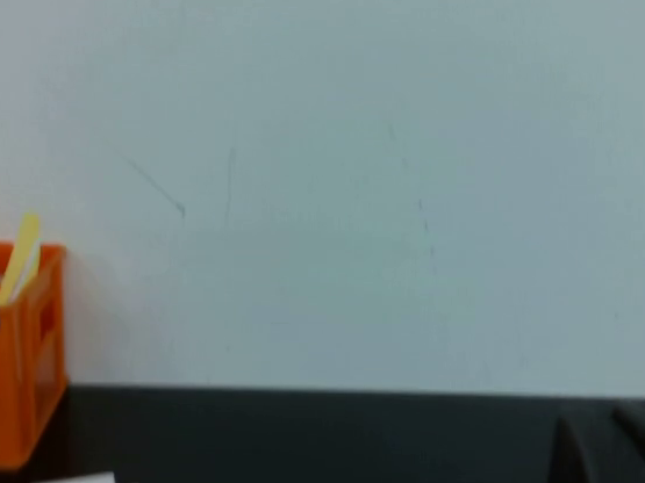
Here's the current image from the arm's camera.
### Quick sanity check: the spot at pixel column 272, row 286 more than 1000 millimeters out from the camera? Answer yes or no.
No

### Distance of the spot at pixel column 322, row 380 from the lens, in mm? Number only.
668

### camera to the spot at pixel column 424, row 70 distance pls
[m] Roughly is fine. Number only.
0.59

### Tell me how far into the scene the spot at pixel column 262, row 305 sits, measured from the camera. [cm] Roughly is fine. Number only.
64

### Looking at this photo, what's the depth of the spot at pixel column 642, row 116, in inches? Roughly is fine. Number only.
24

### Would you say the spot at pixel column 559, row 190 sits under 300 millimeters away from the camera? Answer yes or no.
No

